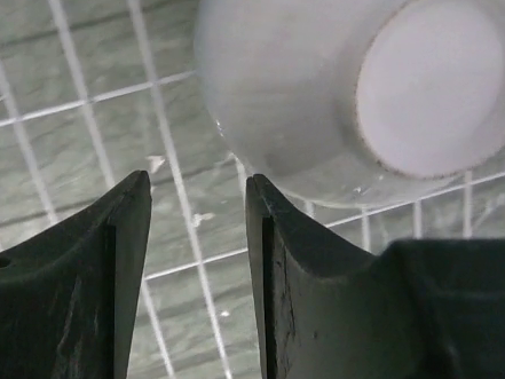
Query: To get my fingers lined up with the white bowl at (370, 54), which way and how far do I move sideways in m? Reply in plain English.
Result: Just about 0.047 meters to the right.
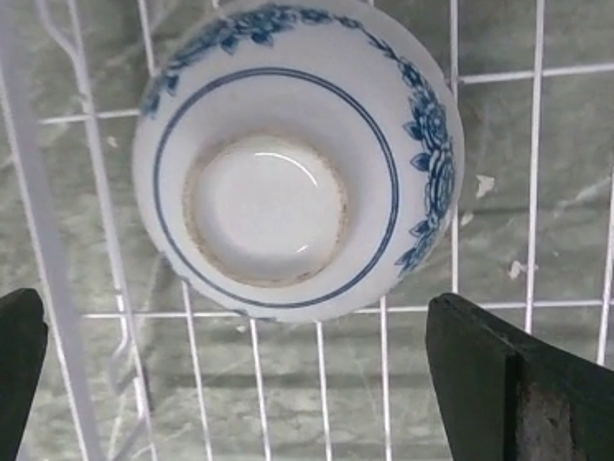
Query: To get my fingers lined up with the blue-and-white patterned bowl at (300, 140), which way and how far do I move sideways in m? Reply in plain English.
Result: Just about 0.014 meters to the right.
